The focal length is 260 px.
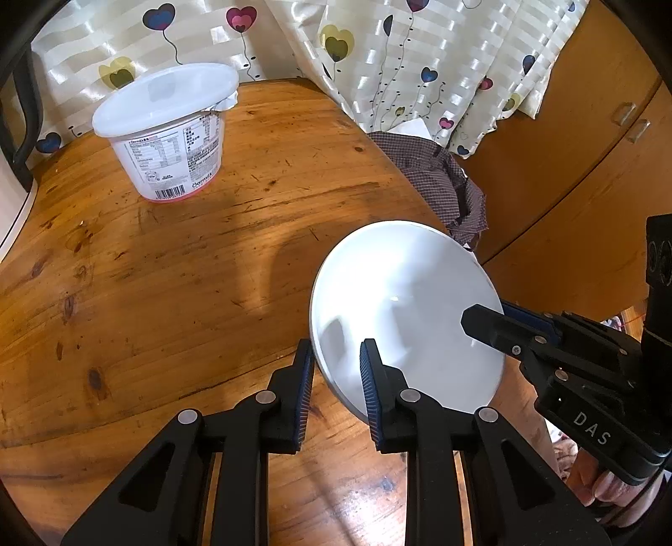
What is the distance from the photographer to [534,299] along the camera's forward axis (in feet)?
2.269

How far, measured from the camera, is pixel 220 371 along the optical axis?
13.9cm

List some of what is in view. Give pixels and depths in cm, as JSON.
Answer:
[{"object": "white plate", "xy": [402, 303], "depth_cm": 16.0}, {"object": "lidded tub", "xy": [168, 130], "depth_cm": 11.5}, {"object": "bench", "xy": [176, 269], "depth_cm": 15.8}]

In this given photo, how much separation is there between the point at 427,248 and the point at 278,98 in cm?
29.7

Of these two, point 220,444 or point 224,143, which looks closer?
point 220,444

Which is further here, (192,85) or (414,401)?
(192,85)

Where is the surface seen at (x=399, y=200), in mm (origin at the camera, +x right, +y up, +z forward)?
(63, 79, 237)

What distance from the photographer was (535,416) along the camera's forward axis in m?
0.172

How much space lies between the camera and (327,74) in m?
0.276

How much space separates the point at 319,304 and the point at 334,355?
30 millimetres

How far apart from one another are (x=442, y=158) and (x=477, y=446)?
24.40 inches

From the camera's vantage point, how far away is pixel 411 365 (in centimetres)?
15.1

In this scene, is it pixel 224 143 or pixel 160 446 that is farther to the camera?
pixel 224 143

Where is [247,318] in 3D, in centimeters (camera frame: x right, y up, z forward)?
(-5.5, -2.4, 15.7)

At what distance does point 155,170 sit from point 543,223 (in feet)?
2.928

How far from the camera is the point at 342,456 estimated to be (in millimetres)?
133

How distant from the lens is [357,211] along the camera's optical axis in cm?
21.7

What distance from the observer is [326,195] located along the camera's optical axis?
0.217 m
